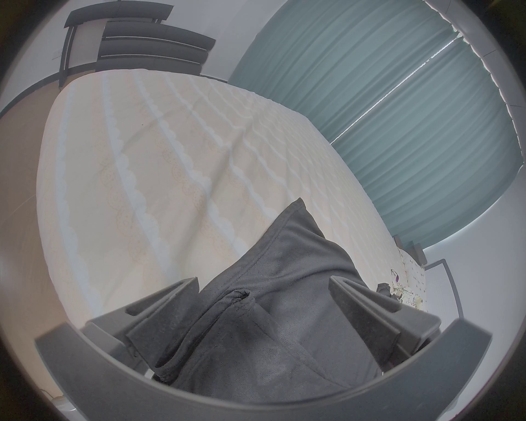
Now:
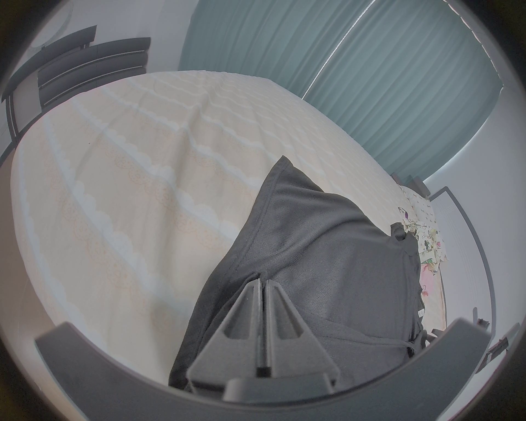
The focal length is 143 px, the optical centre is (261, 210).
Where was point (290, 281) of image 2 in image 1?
[276, 304]
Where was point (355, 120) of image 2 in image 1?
[373, 177]
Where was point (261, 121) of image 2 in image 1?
[290, 158]
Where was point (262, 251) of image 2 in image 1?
[261, 271]
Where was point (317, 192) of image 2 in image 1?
[319, 237]
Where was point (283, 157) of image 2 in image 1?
[299, 199]
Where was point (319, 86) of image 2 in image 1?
[349, 136]
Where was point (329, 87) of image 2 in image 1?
[358, 140]
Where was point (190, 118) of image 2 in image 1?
[233, 138]
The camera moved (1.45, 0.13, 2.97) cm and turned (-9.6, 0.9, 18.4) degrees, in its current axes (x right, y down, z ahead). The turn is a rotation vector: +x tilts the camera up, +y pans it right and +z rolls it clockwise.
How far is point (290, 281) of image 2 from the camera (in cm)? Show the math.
In image 1: (276, 304)
Lens distortion: too large to triangulate
Estimated depth: about 12.2 cm
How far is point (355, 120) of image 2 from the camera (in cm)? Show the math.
In image 1: (373, 177)
Lens distortion: too large to triangulate
Estimated depth: about 106.9 cm
